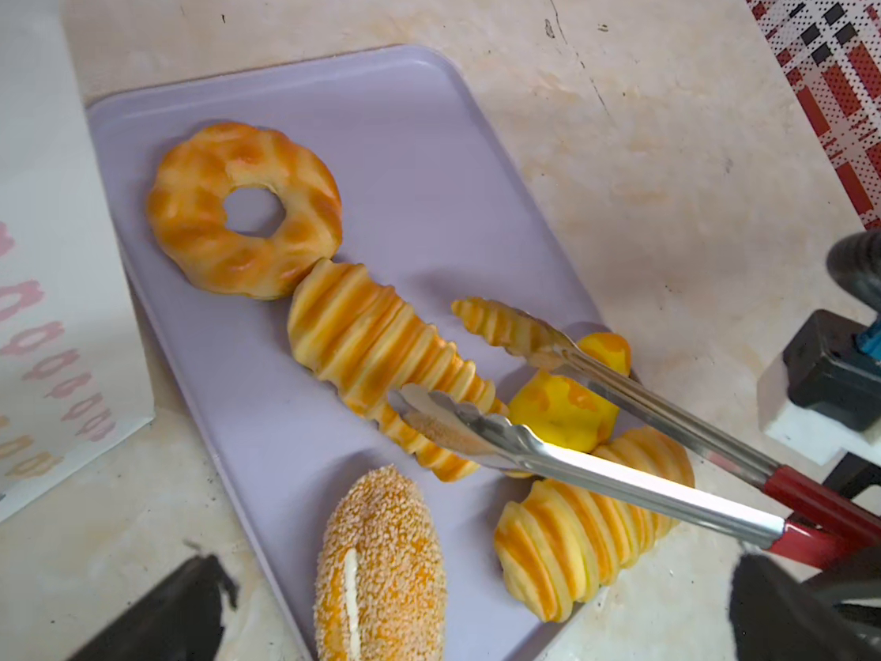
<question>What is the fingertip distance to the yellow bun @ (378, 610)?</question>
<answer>My estimate: 17.3 centimeters.</answer>
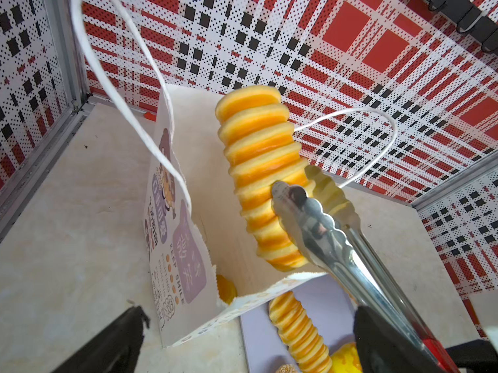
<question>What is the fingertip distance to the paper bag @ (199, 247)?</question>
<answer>My estimate: 7.6 centimeters.</answer>
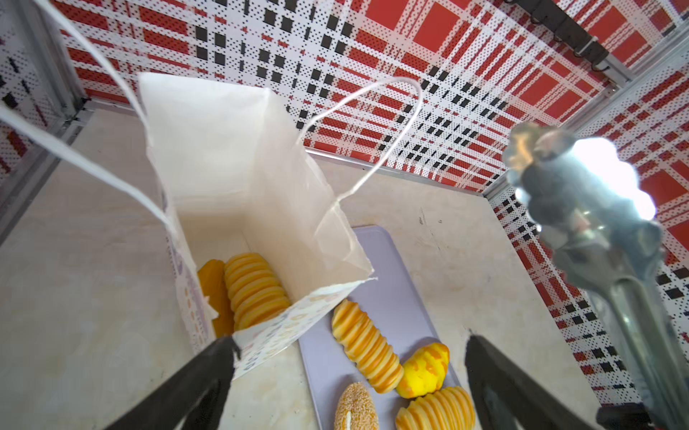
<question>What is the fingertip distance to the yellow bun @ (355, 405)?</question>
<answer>My estimate: 30.7 centimeters.</answer>
